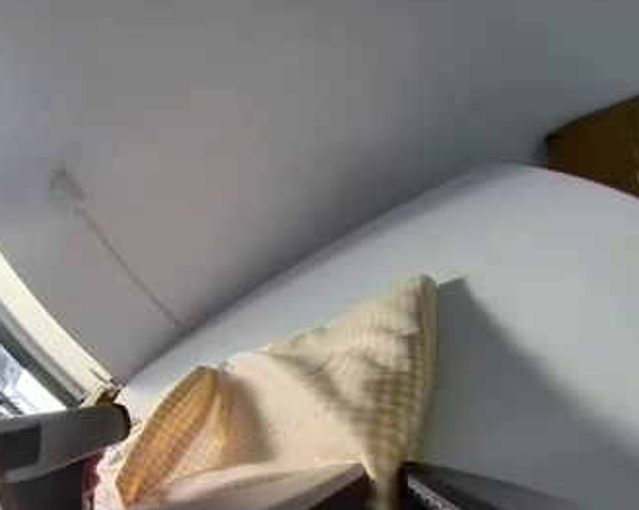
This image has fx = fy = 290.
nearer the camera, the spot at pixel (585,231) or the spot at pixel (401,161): the spot at pixel (585,231)
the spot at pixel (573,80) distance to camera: 50.3 cm
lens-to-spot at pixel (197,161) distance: 67.0 cm
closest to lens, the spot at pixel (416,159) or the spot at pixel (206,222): the spot at pixel (416,159)
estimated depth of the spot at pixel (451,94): 56.3 cm
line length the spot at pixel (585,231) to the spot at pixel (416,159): 47.7 cm
